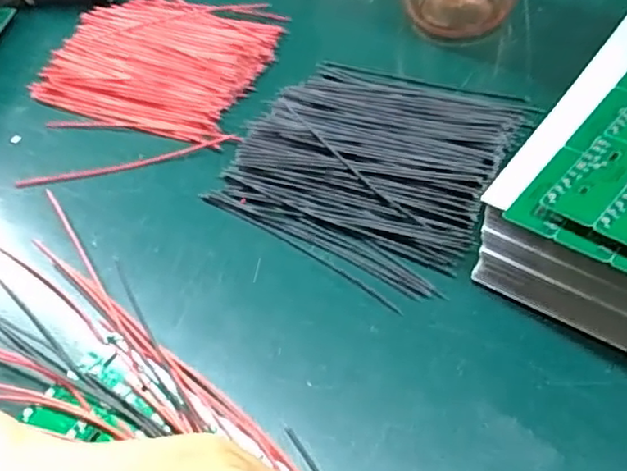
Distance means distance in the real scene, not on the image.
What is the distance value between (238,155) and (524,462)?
0.190m

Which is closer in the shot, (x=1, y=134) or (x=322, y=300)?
(x=322, y=300)

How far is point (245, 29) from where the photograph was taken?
0.391 m

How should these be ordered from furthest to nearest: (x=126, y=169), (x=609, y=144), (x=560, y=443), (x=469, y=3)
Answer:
(x=469, y=3)
(x=126, y=169)
(x=609, y=144)
(x=560, y=443)

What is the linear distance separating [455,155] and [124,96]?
0.617ft

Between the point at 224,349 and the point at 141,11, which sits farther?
the point at 141,11

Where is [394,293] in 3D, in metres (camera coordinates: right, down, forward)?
(0.034, 0.024, 0.269)

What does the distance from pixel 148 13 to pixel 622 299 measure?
327mm

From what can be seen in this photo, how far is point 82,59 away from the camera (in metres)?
0.384

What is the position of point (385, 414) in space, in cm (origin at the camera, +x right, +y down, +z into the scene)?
(2.6, 6.5, 23.5)

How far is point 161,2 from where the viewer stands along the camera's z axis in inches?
16.70

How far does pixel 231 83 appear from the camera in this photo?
0.359 metres

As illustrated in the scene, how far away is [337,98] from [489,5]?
0.121 meters

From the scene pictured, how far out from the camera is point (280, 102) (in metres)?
0.341

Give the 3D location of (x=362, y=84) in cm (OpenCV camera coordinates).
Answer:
(2.7, -8.2, 35.0)

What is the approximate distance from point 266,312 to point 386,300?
1.97 inches

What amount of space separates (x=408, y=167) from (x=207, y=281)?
10.6 centimetres

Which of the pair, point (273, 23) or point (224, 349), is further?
point (273, 23)

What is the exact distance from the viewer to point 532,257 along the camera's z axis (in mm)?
249

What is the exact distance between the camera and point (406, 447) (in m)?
0.226

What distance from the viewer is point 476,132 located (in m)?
0.314

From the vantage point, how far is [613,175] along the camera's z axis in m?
0.237

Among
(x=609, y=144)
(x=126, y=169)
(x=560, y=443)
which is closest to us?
(x=560, y=443)
